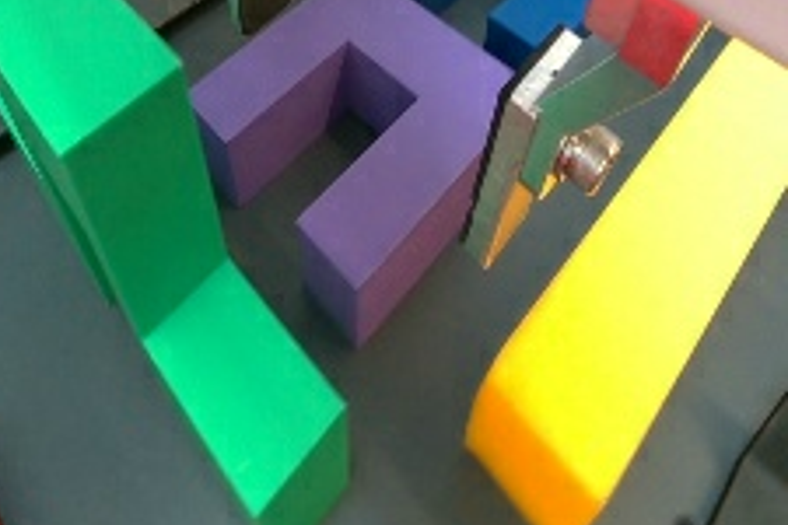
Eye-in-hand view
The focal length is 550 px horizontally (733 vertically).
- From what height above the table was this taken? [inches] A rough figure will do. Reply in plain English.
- It's 7 inches up.
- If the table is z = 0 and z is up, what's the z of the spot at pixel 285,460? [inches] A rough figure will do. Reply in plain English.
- It's 2 inches up.
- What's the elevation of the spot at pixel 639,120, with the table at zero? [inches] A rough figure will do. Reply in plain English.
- It's 0 inches up.
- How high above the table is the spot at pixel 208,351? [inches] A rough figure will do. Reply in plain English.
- It's 2 inches up.
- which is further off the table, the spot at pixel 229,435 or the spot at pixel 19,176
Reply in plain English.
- The spot at pixel 229,435 is higher.
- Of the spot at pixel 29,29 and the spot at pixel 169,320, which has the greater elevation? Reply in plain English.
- It's the spot at pixel 29,29.
